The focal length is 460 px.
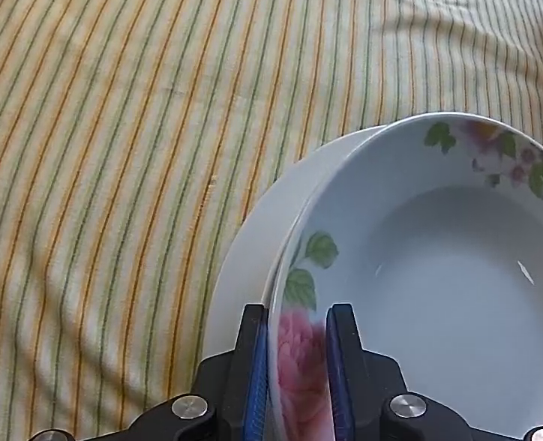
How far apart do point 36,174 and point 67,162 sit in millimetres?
14

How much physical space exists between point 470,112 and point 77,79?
0.21 m

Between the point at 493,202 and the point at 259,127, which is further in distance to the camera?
the point at 259,127

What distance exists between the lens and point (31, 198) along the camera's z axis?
0.551 feet

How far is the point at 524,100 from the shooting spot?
261mm

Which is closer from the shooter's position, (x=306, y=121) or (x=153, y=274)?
(x=153, y=274)

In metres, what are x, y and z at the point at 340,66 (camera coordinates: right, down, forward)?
(0.034, -0.078, 0.223)

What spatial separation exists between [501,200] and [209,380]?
0.14 meters

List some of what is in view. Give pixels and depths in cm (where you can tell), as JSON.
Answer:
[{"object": "white plate", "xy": [247, 255]}, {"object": "striped cloth", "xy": [157, 60], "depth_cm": 19.9}, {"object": "floral plate", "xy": [457, 292], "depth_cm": 16.6}]

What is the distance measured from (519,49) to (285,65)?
17.8 cm

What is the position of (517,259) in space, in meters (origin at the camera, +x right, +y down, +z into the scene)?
(0.105, 0.018, 0.178)

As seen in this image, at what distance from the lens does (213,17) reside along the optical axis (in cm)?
21.2

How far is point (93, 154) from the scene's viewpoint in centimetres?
18.0

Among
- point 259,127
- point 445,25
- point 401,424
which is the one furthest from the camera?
point 445,25

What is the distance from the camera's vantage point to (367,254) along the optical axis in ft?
0.49

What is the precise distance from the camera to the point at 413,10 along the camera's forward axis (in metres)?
0.25

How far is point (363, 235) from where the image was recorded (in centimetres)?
14.8

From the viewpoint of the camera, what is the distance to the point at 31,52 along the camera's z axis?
18.2 centimetres
